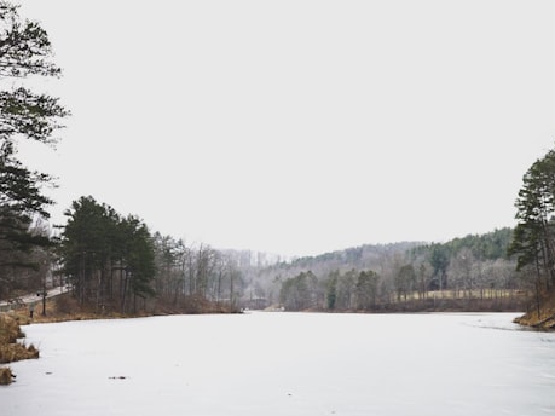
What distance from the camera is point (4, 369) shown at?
52.1 ft

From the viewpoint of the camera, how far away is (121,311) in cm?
7830

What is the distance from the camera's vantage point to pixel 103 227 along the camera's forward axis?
7359 centimetres

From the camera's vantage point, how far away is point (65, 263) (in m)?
76.7

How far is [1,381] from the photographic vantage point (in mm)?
15074

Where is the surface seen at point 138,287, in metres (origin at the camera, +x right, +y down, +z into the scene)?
(-16.29, 9.72, 79.63)

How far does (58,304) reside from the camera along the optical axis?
253 ft

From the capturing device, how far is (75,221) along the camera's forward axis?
73312mm

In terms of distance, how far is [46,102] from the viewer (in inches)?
845

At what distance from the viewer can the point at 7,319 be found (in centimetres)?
3850
